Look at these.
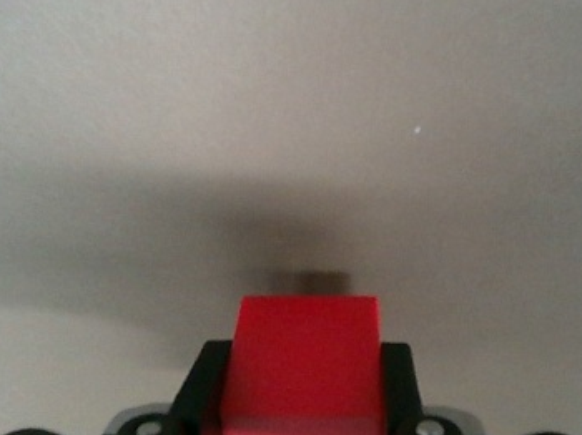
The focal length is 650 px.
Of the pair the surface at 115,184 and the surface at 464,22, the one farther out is the surface at 115,184.
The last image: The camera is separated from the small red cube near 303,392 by 13.5 centimetres.
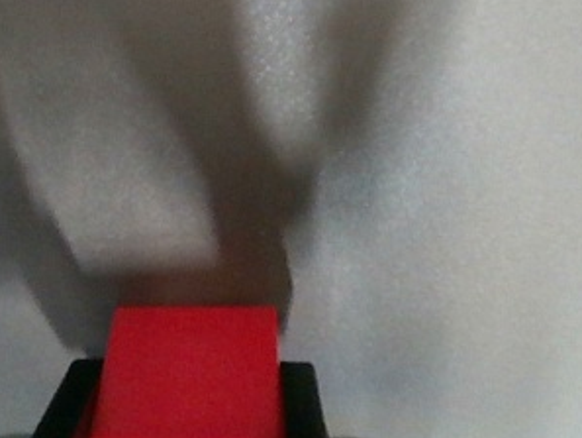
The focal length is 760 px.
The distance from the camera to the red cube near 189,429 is 13.2 centimetres.
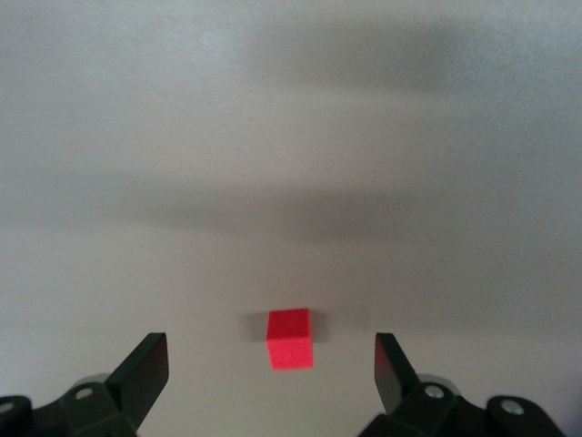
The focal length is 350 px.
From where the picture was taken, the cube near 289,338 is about 27.1 centimetres away.
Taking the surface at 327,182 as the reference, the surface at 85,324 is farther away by 6.8 centimetres.
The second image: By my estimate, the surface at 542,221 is 15.8 centimetres from the camera.
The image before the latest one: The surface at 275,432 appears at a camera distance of 13.3 centimetres.
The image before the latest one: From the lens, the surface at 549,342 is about 18.2 centimetres away.
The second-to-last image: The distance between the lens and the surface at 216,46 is 12.4 centimetres.
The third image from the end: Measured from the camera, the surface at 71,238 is 16.6 centimetres away.
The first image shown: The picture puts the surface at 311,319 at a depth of 14.9 centimetres.
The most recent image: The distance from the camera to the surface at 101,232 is 26.6 centimetres.
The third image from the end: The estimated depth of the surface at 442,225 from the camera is 15.2 centimetres.
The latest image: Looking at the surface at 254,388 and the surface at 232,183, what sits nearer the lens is the surface at 232,183.
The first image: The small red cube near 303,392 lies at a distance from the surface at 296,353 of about 1.0 centimetres.
